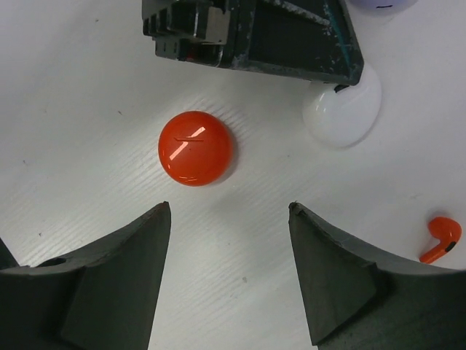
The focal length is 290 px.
Operator: In this image, is the red earbud at 444,229 less than 5.8cm from the tips of the fingers? (Y/N)
Robot: N
Operator: Suppose you drive the end effector forward by 9cm. Would you still come up short of the red disc at 194,141? (Y/N)
Robot: N
Operator: For alignment with the red disc at 194,141, is a rightward move of the end effector required? (Y/N)
Robot: N
